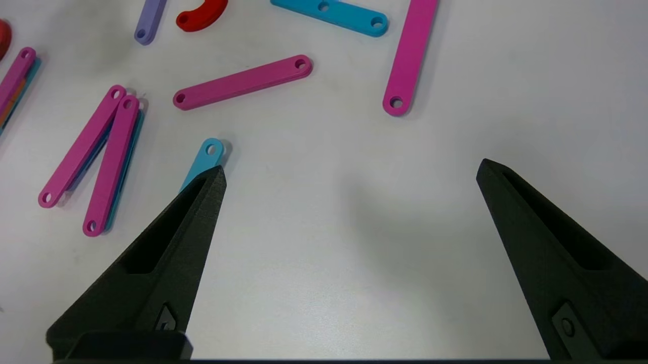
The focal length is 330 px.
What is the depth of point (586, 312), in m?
0.072
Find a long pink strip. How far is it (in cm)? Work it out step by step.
Pixel: (97, 214)
Opposite edges: (91, 236), (132, 95)
Size in the image = √((132 - 91)² + (236 - 95)²) = 147 px
Actual size ≈ 12.9 cm
Distance from the camera = focal length · actual size / size in the image = 330 · 12.9 / 147 = 29.0 cm
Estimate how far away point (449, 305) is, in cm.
21.3
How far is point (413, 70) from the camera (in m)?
0.243
